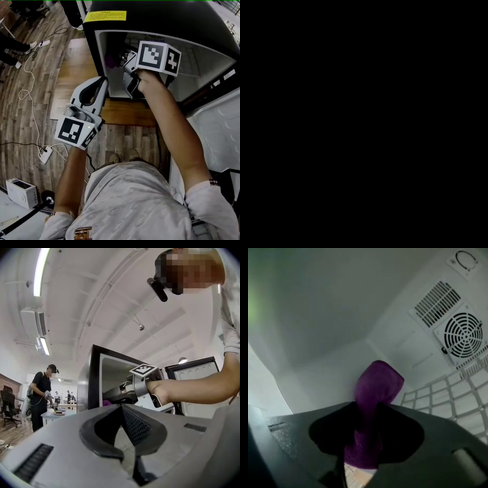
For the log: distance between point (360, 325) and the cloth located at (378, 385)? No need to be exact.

110 millimeters

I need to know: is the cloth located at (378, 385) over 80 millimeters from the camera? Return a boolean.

True

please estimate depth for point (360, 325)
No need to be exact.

136 millimeters

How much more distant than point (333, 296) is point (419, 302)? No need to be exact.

49 millimeters

